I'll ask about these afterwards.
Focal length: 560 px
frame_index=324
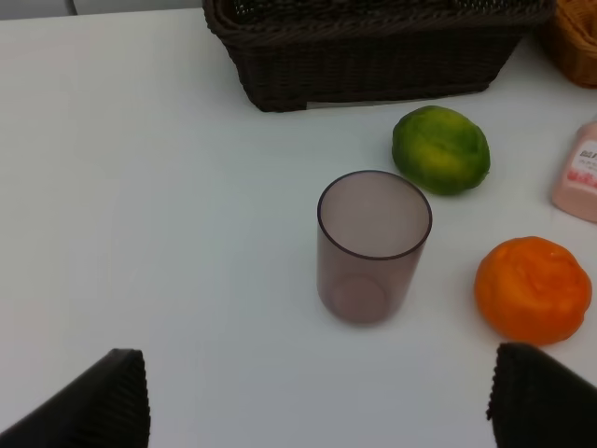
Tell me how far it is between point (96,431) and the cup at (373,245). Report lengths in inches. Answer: 11.0
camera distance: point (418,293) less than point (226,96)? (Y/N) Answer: Y.
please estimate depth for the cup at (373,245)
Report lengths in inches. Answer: 14.2
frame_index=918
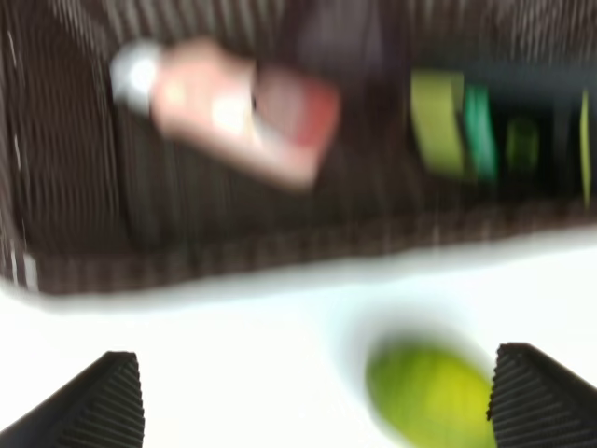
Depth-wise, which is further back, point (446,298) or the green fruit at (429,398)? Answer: point (446,298)
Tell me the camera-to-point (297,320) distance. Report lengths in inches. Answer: 11.3
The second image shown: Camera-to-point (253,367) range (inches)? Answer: 11.1
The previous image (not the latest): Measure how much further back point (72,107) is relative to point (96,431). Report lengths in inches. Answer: 16.4
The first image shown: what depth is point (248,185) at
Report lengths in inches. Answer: 18.3
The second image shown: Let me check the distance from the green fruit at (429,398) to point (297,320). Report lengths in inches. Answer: 2.9
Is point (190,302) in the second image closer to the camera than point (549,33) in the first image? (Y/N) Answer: Y.
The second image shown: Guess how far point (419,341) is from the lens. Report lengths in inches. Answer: 10.8
